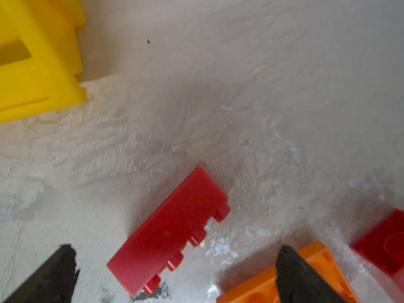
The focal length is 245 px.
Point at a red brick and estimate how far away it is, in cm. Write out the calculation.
Position in the image: (167, 236)
Edges: (121, 285), (218, 184)
Apparent span = sqrt((218 - 121)**2 + (285 - 184)**2) = 140 px
Physical span ~ 6.5 cm
Depth = focal length * physical span / apparent span = 245 * 6.5 / 140 = 11.4 cm
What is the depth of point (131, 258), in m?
0.12
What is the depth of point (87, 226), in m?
0.15
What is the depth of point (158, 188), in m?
0.15
